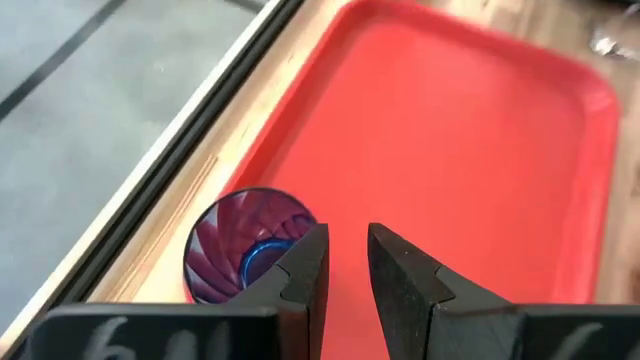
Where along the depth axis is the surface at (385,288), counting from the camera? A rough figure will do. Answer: 85 mm.
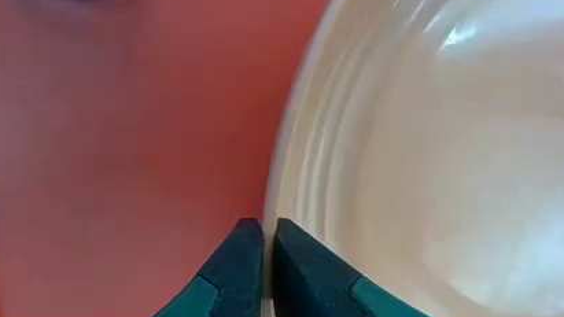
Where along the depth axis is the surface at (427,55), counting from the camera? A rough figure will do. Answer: 137 mm.
